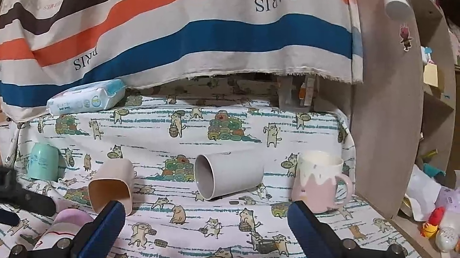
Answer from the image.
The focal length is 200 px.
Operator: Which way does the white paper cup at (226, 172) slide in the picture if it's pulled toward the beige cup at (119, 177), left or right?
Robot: Left.
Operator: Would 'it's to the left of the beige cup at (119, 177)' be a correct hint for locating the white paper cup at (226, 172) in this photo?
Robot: No.
